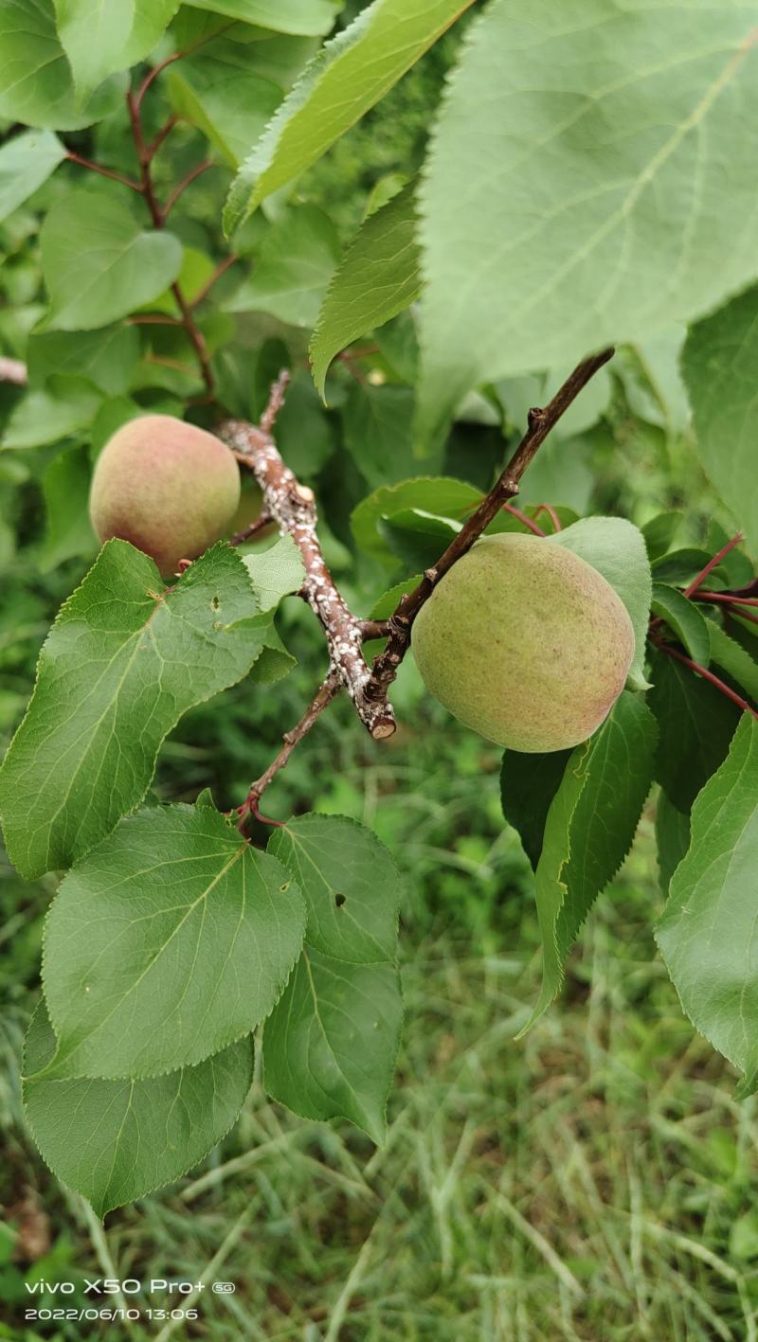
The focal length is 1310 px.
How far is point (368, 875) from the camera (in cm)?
26.1
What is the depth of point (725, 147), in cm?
16.4
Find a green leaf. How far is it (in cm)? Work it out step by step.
Location: (590, 830)
Endpoints: (529, 1023), (634, 695)
Size in the image = √((634 - 529)² + (1023 - 695)²) = 344 px
Real size ≈ 7.0 cm
Depth = focal length · real size / size in the image = 1310 · 7.0 / 344 = 26.7 cm
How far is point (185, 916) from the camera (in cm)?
24.3
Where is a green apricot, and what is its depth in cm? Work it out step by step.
Location: (525, 643)
Endpoints: (447, 573), (603, 718)
Size in the image = √((603 - 447)² + (718 - 573)²) = 213 px
Real size ≈ 3.9 cm
Depth = focal length · real size / size in the image = 1310 · 3.9 / 213 = 24.0 cm
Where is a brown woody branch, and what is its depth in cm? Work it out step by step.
Location: (318, 575)
Endpoints: (251, 424), (383, 739)
Size in the image = √((383 - 251)² + (739 - 424)²) = 342 px
Real size ≈ 7.6 cm
Depth = focal length · real size / size in the image = 1310 · 7.6 / 342 = 29.1 cm
